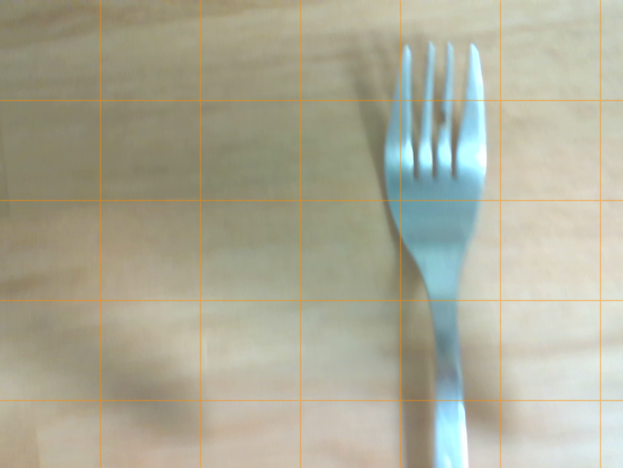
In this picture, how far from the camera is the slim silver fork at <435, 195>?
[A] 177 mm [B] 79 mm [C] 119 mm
A
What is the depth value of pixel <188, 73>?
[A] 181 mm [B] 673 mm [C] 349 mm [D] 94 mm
A
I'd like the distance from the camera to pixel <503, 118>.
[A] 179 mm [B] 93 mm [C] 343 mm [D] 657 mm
A
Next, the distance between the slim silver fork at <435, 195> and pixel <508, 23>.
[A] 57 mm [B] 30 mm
A
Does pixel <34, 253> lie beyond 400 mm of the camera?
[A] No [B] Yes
A
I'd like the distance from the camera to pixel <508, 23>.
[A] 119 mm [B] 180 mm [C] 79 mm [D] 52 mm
B
